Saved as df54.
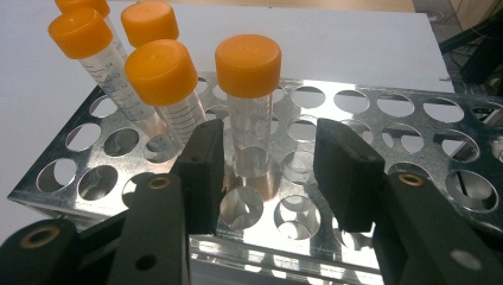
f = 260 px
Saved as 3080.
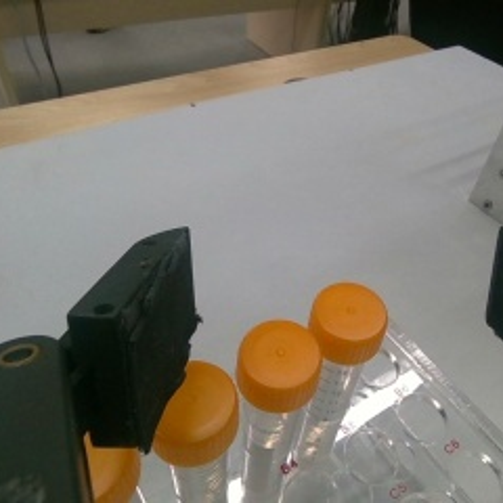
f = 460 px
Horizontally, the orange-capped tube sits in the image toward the right.
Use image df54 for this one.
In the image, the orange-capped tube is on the left.
